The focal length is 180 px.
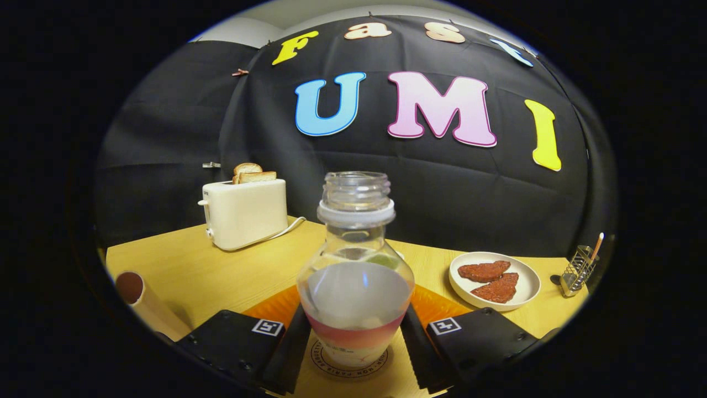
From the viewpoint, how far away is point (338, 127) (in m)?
0.583

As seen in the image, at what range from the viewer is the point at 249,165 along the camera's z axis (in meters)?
0.420

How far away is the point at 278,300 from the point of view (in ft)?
0.320

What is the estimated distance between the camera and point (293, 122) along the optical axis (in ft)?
2.142

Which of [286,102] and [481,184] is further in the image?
[286,102]

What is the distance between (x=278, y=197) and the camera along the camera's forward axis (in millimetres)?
441

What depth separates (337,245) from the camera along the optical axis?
0.278 ft

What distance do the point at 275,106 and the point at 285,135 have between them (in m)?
0.225

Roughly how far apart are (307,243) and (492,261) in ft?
1.471

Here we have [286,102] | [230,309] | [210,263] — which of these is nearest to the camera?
[230,309]

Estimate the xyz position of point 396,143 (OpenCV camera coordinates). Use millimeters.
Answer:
(118, -222, 521)

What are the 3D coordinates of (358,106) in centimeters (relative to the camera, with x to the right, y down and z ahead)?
(0.2, -39.5, 54.0)

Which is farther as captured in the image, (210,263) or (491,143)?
(491,143)

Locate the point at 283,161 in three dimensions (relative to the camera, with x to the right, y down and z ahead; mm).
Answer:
(-320, -220, 704)

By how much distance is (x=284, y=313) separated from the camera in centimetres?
8.4

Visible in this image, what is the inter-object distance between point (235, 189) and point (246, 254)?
16.6 centimetres

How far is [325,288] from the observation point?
7.9cm

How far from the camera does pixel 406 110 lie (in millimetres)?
484

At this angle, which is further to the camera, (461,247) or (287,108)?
(287,108)

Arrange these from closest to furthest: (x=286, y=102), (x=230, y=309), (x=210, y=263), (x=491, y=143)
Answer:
(x=230, y=309), (x=210, y=263), (x=491, y=143), (x=286, y=102)

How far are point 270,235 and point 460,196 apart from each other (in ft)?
1.812

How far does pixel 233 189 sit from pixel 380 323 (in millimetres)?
384

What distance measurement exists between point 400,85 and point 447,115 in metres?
0.202
